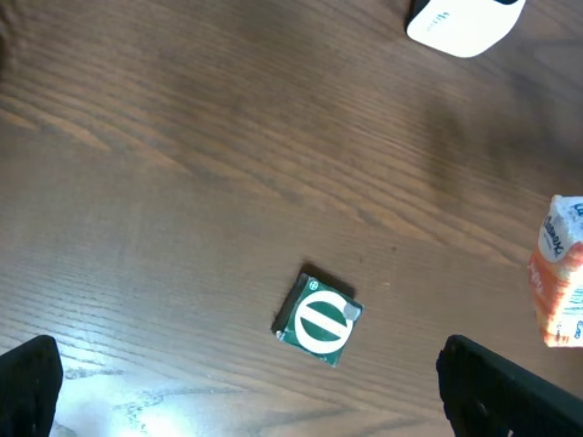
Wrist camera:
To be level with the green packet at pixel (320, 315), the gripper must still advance 21cm.
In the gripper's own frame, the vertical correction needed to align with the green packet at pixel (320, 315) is 16cm down.
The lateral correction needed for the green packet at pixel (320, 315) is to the right.
